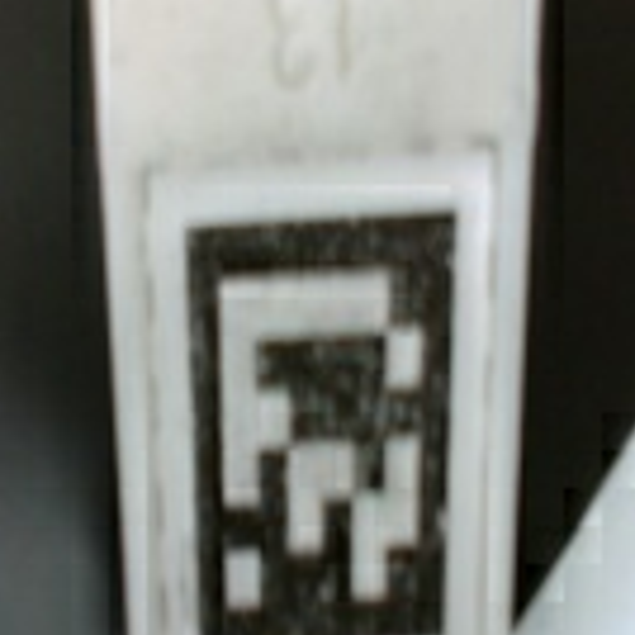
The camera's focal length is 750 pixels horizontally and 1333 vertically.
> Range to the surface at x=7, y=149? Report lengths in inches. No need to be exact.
The depth is 3 in.
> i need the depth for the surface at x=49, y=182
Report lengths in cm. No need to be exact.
Depth: 8 cm.
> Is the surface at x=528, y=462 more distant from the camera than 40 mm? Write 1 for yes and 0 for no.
1
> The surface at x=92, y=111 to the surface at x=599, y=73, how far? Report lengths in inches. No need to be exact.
Around 2 in.
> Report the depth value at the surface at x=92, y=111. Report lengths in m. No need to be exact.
The camera is 0.08 m from the surface at x=92, y=111.
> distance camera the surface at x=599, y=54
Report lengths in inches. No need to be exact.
Around 3 in.
